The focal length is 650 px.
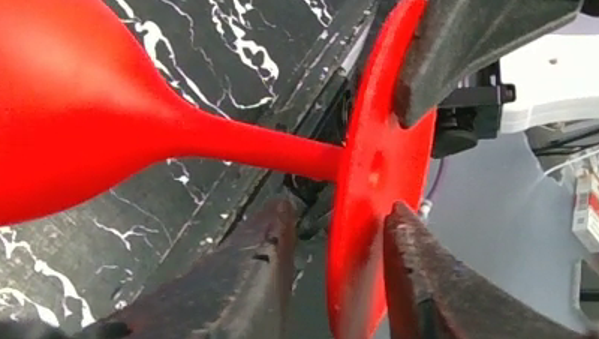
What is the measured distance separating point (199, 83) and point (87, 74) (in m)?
0.332

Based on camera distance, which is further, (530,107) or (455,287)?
(530,107)

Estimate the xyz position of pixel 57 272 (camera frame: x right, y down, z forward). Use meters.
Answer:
(-0.131, 0.056, 0.366)

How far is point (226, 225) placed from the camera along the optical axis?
1.496 ft

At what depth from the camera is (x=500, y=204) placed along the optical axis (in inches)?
28.10

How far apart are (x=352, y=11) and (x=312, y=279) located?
256 millimetres

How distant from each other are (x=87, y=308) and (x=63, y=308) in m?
0.013

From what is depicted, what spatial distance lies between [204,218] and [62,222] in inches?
3.82

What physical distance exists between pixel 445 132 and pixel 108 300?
242 millimetres

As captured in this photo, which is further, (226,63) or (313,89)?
(313,89)

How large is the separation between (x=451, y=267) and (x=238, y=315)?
0.115 ft

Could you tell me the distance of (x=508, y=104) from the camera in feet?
1.428

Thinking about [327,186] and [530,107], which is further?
[327,186]

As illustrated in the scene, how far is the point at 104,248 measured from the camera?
0.388m

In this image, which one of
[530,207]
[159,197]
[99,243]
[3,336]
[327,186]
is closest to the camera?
[3,336]

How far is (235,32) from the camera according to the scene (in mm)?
492

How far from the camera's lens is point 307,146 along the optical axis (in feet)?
0.462

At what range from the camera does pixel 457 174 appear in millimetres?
663

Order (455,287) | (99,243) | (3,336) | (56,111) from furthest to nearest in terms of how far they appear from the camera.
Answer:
(99,243)
(56,111)
(455,287)
(3,336)

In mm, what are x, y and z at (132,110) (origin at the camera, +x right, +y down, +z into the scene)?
(-34, -12, 136)

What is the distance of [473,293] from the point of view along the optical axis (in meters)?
0.089

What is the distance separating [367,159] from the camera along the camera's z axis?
5.11 inches

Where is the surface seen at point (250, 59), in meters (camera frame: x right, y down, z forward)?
(-0.037, -0.085, 0.499)
